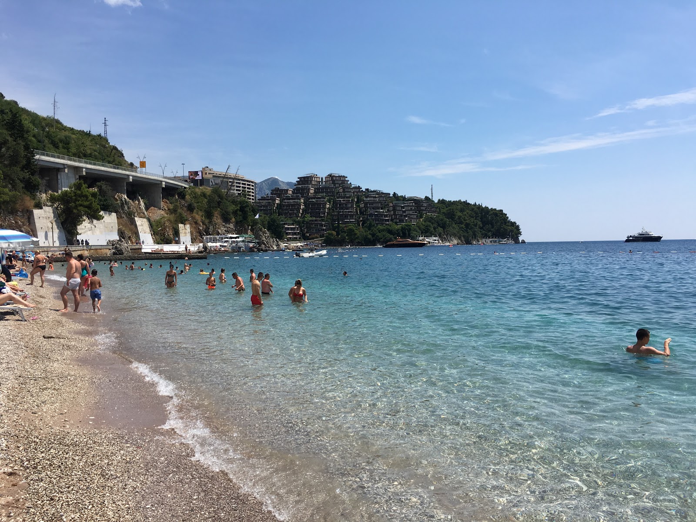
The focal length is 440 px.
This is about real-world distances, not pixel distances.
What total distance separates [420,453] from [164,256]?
241ft

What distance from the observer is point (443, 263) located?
6219cm

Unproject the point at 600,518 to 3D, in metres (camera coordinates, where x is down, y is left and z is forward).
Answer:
(2.47, -2.41, 4.18)

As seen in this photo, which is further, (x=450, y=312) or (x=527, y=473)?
(x=450, y=312)

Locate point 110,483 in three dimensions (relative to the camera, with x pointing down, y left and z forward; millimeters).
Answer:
(2223, 2380, 4371)

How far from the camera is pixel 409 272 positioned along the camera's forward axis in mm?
42594

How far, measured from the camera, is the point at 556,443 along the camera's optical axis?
5.74m

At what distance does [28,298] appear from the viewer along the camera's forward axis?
58.6 feet

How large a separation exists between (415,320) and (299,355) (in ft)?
19.5

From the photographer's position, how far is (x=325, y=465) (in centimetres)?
519

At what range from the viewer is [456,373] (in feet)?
29.1

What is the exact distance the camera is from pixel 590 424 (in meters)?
6.32

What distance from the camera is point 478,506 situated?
4355 millimetres

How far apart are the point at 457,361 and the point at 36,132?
89.6m

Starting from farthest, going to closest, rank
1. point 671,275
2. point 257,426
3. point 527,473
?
point 671,275 > point 257,426 > point 527,473

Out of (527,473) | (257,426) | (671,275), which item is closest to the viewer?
(527,473)

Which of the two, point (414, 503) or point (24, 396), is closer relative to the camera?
point (414, 503)

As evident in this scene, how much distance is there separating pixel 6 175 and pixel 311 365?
6603 cm

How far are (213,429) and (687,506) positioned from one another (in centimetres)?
559

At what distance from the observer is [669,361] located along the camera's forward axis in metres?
9.60

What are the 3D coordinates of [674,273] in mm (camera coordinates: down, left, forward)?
(1056, -27772, 37188)

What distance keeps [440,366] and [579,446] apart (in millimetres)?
3846

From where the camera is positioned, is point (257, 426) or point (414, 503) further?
point (257, 426)
